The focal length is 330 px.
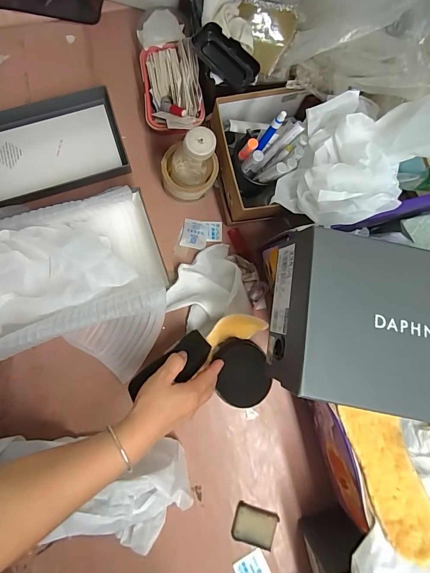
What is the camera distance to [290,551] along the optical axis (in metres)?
0.58

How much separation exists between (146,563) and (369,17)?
794 millimetres

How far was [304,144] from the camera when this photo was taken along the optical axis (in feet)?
1.44

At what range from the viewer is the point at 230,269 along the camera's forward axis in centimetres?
54.5

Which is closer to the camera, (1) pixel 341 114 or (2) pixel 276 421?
(1) pixel 341 114

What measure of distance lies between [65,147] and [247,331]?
1.450ft

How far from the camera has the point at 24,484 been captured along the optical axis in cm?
34.9

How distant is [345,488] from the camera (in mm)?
516

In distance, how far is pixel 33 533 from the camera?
33.9 centimetres

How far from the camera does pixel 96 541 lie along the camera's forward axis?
553mm

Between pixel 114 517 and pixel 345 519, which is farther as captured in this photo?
pixel 345 519

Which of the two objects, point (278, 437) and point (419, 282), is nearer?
point (419, 282)

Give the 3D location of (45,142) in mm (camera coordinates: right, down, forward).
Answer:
(-306, -263, 509)

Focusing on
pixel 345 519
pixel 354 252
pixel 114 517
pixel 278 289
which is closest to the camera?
pixel 354 252

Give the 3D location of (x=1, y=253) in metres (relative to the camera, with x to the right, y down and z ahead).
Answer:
(-0.288, -0.049, 0.403)

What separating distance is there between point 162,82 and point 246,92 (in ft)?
0.51

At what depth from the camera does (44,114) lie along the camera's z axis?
497mm

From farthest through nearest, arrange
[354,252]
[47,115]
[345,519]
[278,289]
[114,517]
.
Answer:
[345,519], [47,115], [114,517], [278,289], [354,252]

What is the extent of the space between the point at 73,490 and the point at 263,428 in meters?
0.30

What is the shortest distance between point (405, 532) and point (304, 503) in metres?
0.17

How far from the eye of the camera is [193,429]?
56.0cm

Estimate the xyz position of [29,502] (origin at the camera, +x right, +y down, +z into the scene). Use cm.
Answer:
(-18.1, 19.5, 34.3)

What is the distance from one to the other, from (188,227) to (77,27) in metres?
0.45
